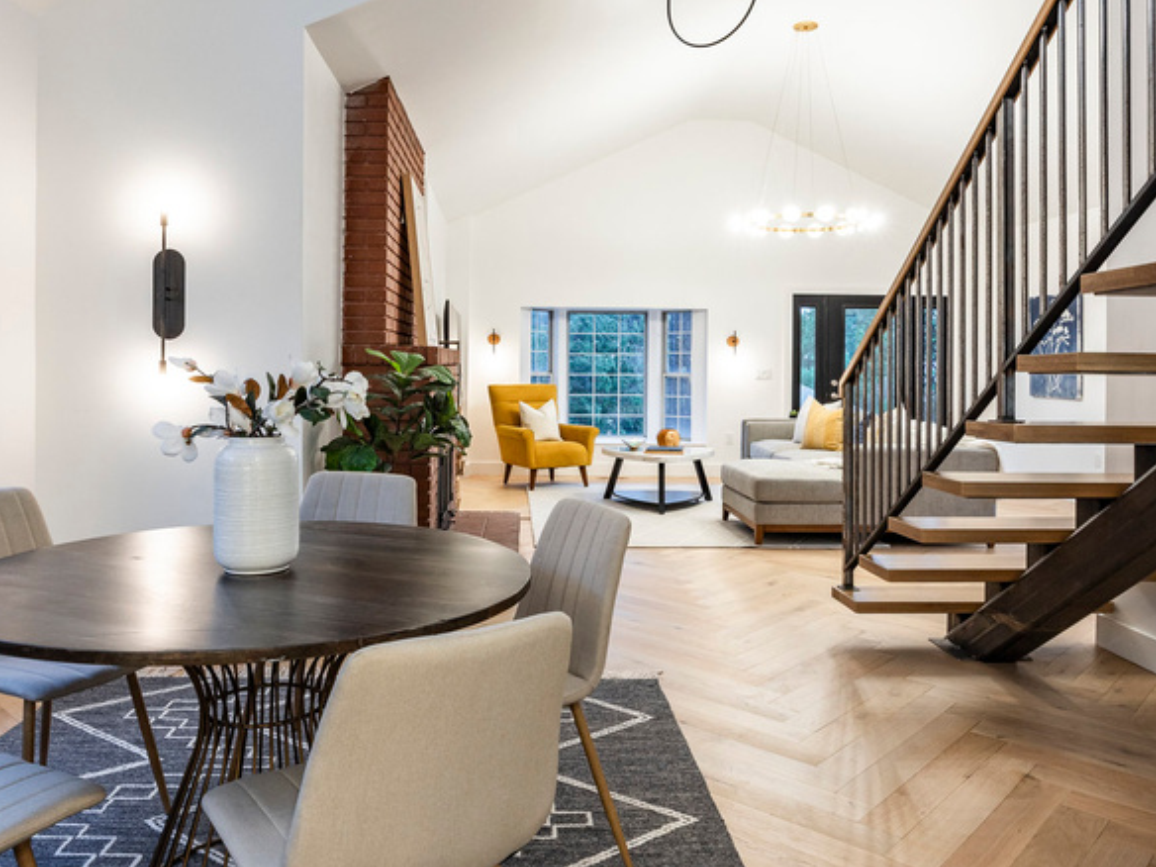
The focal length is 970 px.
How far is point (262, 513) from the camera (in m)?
1.983
